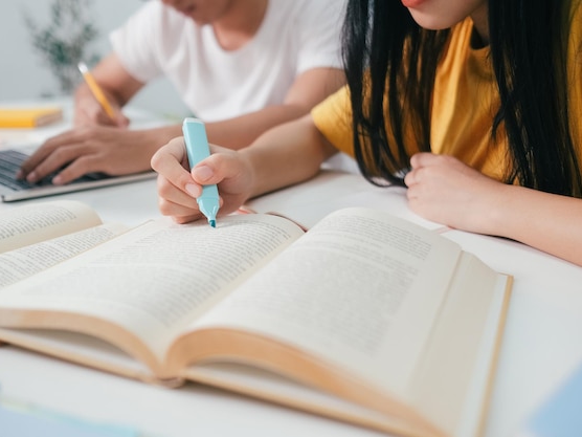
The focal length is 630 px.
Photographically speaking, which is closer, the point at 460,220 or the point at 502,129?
the point at 460,220

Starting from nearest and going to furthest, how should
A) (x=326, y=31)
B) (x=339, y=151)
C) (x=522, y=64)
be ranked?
1. (x=522, y=64)
2. (x=339, y=151)
3. (x=326, y=31)

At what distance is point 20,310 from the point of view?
0.42m

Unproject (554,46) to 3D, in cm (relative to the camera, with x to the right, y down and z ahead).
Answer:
(29, -19, 69)

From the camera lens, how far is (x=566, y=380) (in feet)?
1.20

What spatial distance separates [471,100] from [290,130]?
0.26m

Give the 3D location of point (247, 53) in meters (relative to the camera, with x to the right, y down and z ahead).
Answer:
(-0.09, -0.36, 1.38)

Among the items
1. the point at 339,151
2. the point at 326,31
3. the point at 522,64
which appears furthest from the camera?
the point at 326,31

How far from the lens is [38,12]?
257 cm

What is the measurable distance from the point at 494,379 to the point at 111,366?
0.78ft

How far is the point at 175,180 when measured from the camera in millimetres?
617

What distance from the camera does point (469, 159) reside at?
888 mm

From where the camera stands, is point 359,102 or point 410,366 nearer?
point 410,366

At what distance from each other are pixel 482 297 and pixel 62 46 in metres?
2.42

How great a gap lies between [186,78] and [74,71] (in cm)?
128

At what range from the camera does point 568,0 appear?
684mm

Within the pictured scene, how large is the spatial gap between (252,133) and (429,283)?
64cm

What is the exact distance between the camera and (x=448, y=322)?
1.39ft

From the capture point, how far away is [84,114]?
4.29ft

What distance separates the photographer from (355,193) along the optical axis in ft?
2.78

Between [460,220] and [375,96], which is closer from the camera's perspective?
[460,220]

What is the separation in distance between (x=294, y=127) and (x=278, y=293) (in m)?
0.58

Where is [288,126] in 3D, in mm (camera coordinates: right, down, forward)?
(-4, -139, 957)
